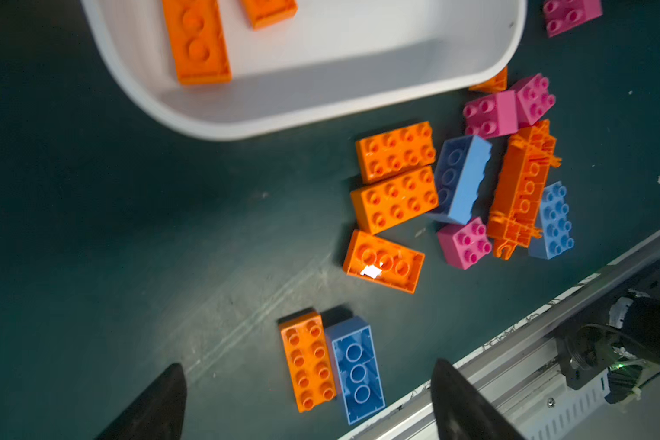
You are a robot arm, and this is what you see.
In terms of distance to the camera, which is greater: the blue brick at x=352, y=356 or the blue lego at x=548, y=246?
the blue lego
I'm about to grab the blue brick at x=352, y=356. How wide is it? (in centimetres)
3 cm
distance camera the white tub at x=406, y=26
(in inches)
9 in
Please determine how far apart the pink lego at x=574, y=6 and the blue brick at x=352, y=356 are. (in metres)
0.34 m
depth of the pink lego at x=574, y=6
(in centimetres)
26 cm
